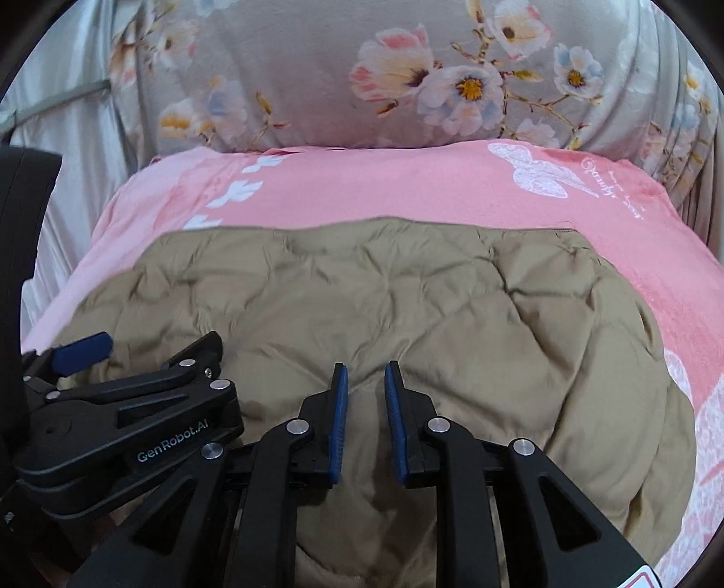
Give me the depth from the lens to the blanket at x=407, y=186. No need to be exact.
About 0.41 m.
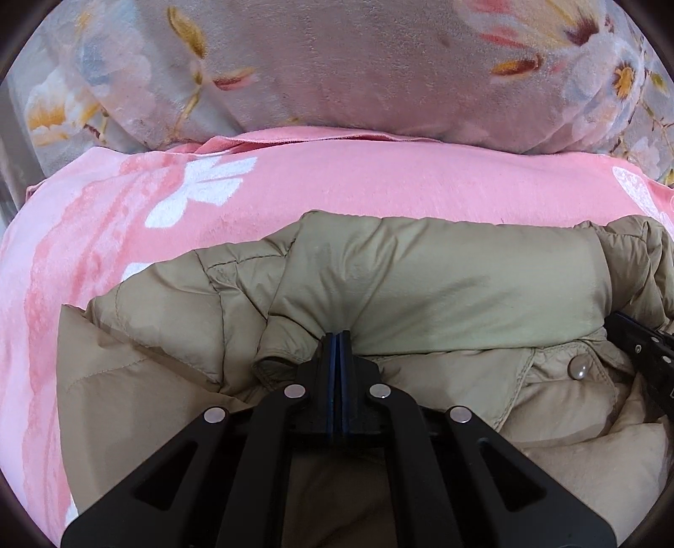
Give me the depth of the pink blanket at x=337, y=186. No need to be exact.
About 0.18 m.
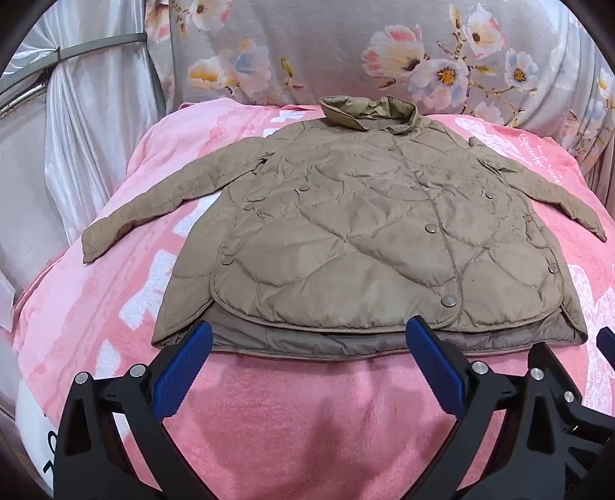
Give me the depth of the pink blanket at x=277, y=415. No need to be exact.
About 0.15 m.
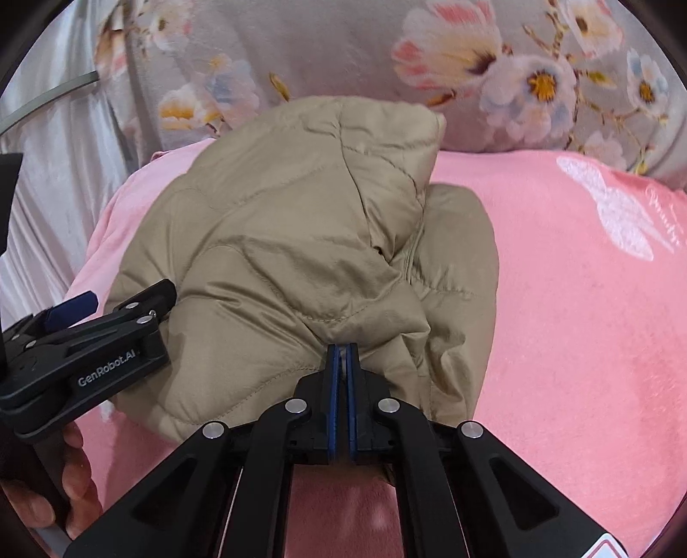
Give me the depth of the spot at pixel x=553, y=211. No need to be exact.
About 0.25 m.
